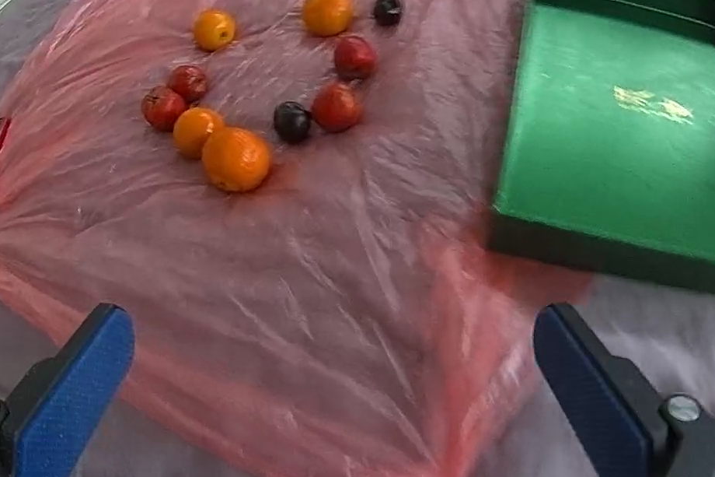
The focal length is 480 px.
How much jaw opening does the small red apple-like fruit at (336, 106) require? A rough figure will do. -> 3 cm
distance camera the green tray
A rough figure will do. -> 26 cm
